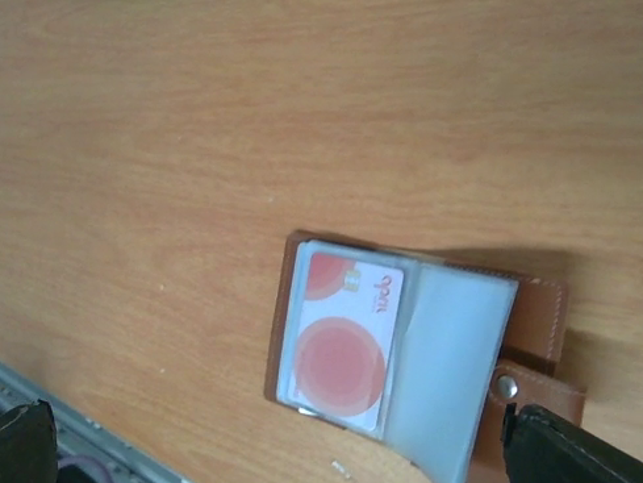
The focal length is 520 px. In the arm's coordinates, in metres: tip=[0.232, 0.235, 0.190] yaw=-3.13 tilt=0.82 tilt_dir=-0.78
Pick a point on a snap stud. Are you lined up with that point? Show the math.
Snap stud: at (504, 386)
Where the gripper would land if lowered straight down: (491, 359)
Offset right in the image ≈ 0.002 m
Offset up in the image ≈ -0.012 m
Image right, in the arm's axes = (cos(yaw), sin(yaw)) = (cos(-3.13), sin(-3.13)) = (-1.000, -0.012)
Image up, in the arm's axes = (-sin(yaw), cos(yaw)) = (0.012, -1.000)
Move = offset right × image right + offset up × image up = 0.002 × (-1.000, -0.012) + (-0.012) × (0.012, -1.000) = (-0.002, 0.012) m
Goal = tip + move = (0.232, 0.235) + (-0.002, 0.012) = (0.230, 0.247) m
Length of the move = √((-0.002)² + 0.012²) = 0.012 m
Lined up (within 0.02 m)? 0.012 < 0.02, so yes
